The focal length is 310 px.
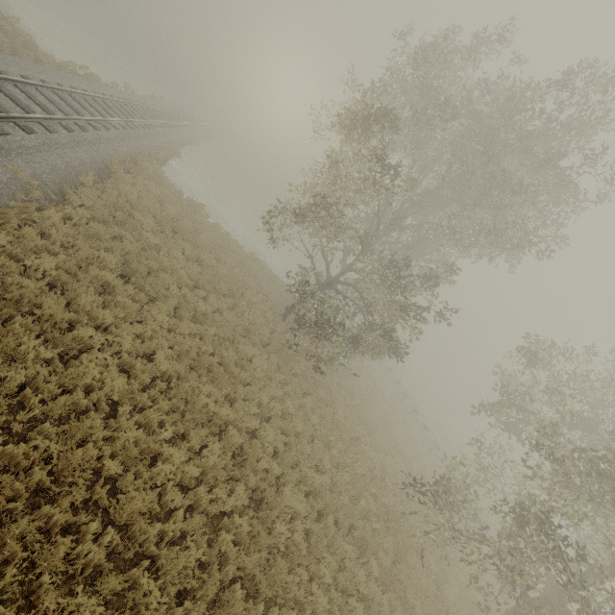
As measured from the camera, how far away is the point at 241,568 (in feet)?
21.2

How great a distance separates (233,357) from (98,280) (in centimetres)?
485

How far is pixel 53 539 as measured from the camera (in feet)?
14.1

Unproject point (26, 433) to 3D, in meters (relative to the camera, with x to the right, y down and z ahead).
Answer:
(-4.72, 2.12, 5.16)

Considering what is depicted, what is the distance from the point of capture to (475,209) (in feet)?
46.3

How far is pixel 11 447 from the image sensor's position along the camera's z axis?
4.62 m

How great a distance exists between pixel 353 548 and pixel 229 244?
17738mm

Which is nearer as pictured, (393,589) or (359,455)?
(393,589)

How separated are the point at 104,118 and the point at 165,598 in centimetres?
1972

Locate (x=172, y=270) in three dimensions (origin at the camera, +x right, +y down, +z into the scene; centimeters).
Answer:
(-548, -150, 1248)

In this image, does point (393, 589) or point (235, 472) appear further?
point (393, 589)

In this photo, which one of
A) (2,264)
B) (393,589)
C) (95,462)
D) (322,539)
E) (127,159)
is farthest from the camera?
(127,159)

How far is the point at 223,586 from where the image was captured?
6.04m

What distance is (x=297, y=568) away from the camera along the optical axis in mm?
7285

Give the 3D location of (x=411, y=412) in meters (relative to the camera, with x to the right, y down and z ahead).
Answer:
(10.48, 10.58, 30.92)

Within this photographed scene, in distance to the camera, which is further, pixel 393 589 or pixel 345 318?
pixel 345 318

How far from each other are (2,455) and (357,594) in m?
9.10

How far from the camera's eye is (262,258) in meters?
27.9

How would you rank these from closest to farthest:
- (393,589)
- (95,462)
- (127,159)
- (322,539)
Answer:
1. (95,462)
2. (322,539)
3. (393,589)
4. (127,159)

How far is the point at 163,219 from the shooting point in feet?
46.0

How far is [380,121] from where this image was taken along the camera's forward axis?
10.7 metres

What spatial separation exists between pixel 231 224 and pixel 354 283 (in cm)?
1535
